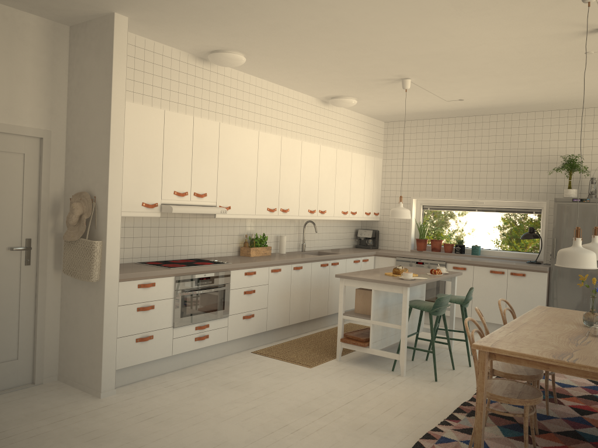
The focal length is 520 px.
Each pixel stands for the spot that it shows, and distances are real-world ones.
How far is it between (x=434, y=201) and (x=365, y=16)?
4.42m

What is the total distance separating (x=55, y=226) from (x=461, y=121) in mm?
5483

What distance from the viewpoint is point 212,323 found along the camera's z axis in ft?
16.1

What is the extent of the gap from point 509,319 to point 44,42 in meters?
5.77

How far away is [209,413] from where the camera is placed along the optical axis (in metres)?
3.72

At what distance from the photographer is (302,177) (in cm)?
633

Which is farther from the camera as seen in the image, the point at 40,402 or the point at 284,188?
the point at 284,188

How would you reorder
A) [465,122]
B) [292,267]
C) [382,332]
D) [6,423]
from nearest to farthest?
[6,423] < [382,332] < [292,267] < [465,122]

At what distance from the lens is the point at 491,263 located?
21.3 ft

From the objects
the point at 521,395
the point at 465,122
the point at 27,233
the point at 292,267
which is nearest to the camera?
the point at 521,395

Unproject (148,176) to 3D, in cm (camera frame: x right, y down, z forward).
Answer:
(-131, -38, 449)

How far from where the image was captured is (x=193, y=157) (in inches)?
193

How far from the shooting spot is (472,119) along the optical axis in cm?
723

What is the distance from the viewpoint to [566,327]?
357cm

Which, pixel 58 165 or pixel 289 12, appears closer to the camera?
pixel 289 12

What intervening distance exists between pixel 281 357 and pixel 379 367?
3.20 ft

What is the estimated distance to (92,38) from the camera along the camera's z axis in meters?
4.01

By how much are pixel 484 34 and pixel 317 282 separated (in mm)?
3413

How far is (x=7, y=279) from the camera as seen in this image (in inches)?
155

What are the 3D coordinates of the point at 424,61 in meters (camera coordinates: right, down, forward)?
(1.15, -1.46, 4.75)

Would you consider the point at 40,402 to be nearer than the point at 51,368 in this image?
Yes

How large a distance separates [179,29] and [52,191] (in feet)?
5.42

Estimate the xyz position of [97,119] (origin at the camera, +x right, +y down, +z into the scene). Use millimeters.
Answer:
(-1539, -769, 3963)
